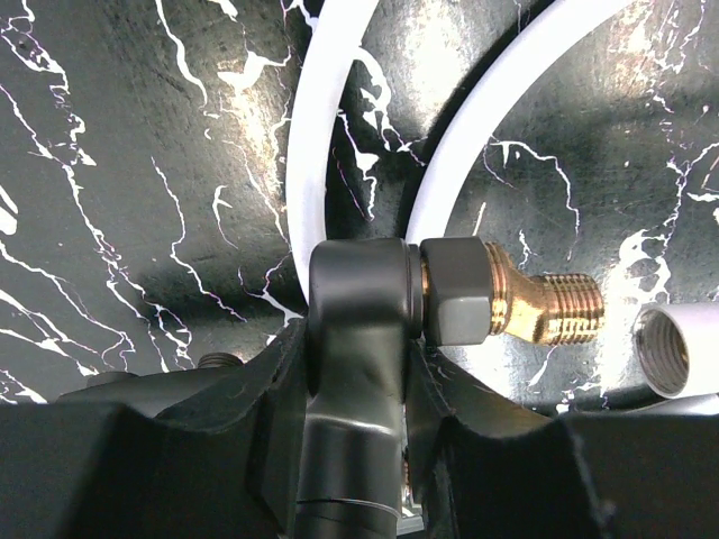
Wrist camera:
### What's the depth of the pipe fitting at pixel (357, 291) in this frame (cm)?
about 10.8cm

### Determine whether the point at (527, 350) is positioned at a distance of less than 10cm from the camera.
no

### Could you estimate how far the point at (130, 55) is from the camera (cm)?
about 13.7cm

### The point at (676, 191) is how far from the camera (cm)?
about 17.5cm

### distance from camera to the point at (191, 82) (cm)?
about 14.3cm

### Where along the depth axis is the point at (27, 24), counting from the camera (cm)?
about 13.1cm

